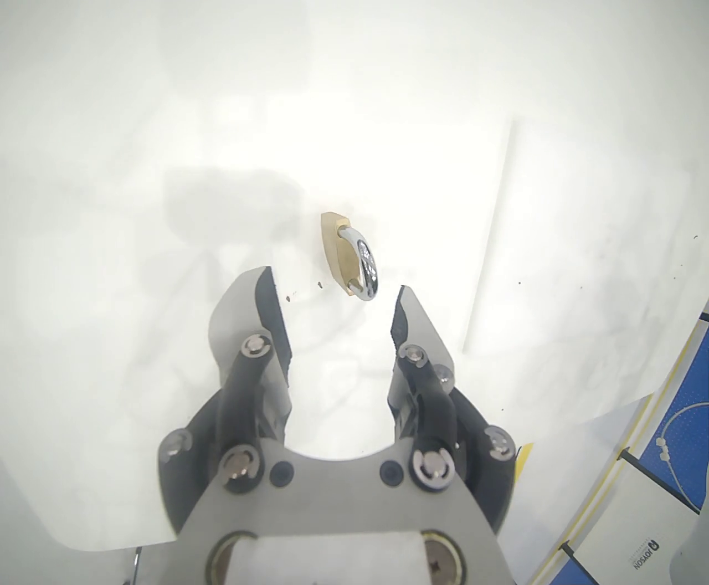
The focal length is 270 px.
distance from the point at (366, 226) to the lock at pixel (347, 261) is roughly 35 mm
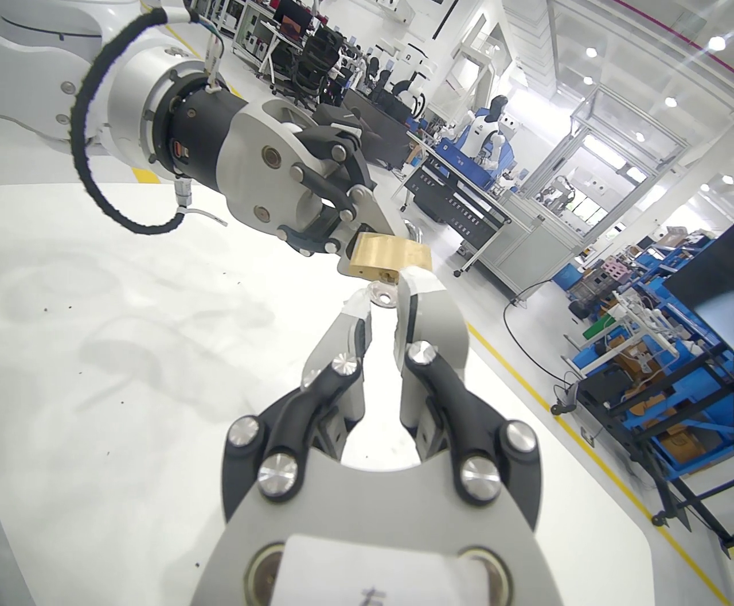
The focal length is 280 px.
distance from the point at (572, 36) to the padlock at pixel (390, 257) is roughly 6926 mm
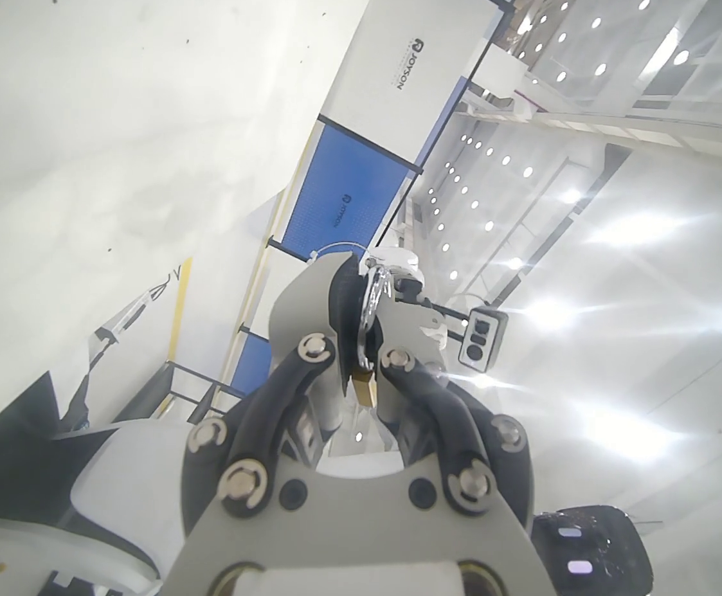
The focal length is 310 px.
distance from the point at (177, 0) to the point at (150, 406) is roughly 2907 mm
